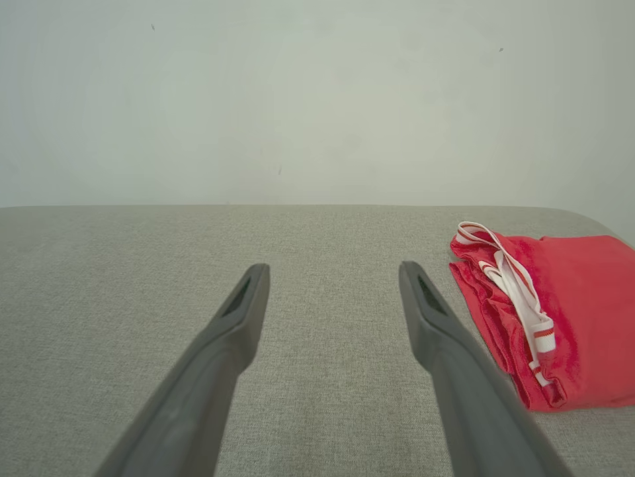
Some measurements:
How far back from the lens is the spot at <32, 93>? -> approximately 646 millimeters
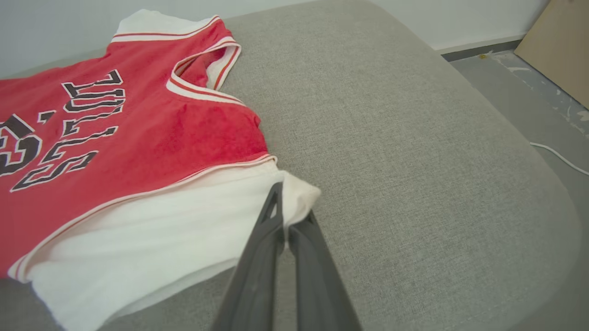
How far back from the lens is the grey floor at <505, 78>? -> approximately 822 millimeters
